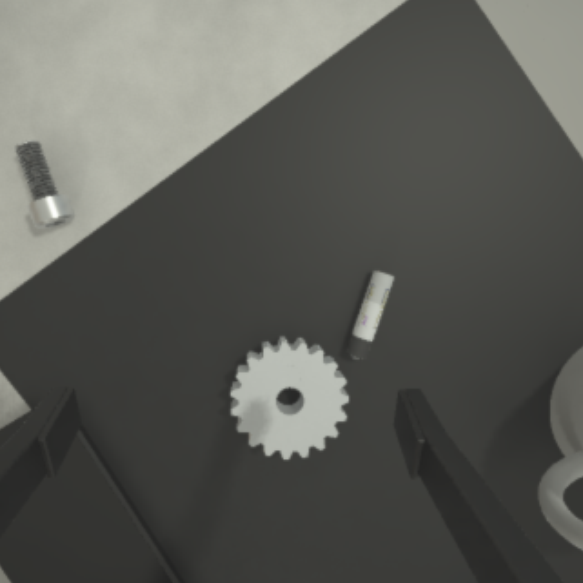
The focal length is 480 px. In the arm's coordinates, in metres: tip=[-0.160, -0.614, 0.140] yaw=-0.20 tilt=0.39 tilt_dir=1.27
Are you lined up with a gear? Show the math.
Gear: pixel (289, 418)
Spot straight below the gripper: (243, 341)
Offset right in the image: about 0.022 m
Offset up in the image: about -0.035 m
Image right, in the arm's axes = (cos(yaw), sin(yaw)) = (cos(-0.20), sin(-0.20)) = (0.980, -0.199)
Image up, in the arm's axes = (-sin(yaw), cos(yaw)) = (0.199, 0.980)
Move = offset right * image right + offset up * image up = 0.022 * (0.980, -0.199) + (-0.035) * (0.199, 0.980) = (0.015, -0.039) m
Goal = tip + move = (-0.160, -0.614) + (0.015, -0.039) = (-0.145, -0.653) m
Length of the move = sqrt(0.015^2 + (-0.039)^2) = 0.042 m
Lined up (within 0.02 m)? 0.042 >= 0.02, so no
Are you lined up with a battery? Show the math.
Battery: pixel (369, 315)
Spot straight below the gripper: (243, 341)
Offset right in the image: about 0.062 m
Offset up in the image: about 0.015 m
Image right, in the arm's axes = (cos(yaw), sin(yaw)) = (cos(-0.20), sin(-0.20)) = (0.980, -0.199)
Image up, in the arm's axes = (-sin(yaw), cos(yaw)) = (0.199, 0.980)
Move = offset right * image right + offset up * image up = 0.062 * (0.980, -0.199) + 0.015 * (0.199, 0.980) = (0.064, 0.002) m
Goal = tip + move = (-0.160, -0.614) + (0.064, 0.002) = (-0.096, -0.612) m
Length of the move = sqrt(0.064^2 + 0.002^2) = 0.064 m
Lined up (within 0.02 m)? 0.064 >= 0.02, so no
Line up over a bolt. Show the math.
Bolt: pixel (42, 187)
Spot straight below the gripper: (243, 341)
Offset right in the image: about -0.094 m
Offset up in the image: about 0.075 m
Image right, in the arm's axes = (cos(yaw), sin(yaw)) = (cos(-0.20), sin(-0.20)) = (0.980, -0.199)
Image up, in the arm's axes = (-sin(yaw), cos(yaw)) = (0.199, 0.980)
Move = offset right * image right + offset up * image up = -0.094 * (0.980, -0.199) + 0.075 * (0.199, 0.980) = (-0.077, 0.092) m
Goal = tip + move = (-0.160, -0.614) + (-0.077, 0.092) = (-0.237, -0.522) m
Length of the move = sqrt((-0.077)^2 + 0.092^2) = 0.120 m
Lined up already (within 0.02 m)? 0.120 >= 0.02, so no
